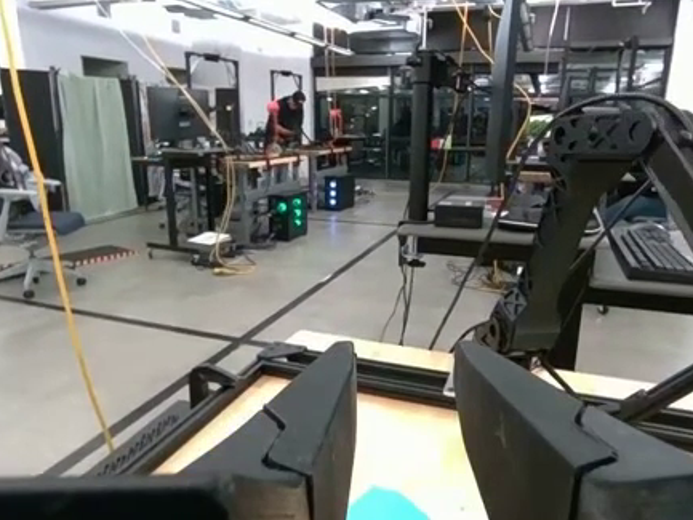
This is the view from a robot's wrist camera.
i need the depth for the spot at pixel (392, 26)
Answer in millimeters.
It's about 5709mm away.

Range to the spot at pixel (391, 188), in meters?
Roughly 6.393m from the viewpoint.

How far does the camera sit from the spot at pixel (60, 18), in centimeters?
It's roughly 534.4cm from the lens.

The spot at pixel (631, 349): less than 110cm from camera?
No

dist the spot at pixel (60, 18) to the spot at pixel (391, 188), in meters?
Close to 3.984m.

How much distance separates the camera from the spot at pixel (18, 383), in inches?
It's 97.3in away.

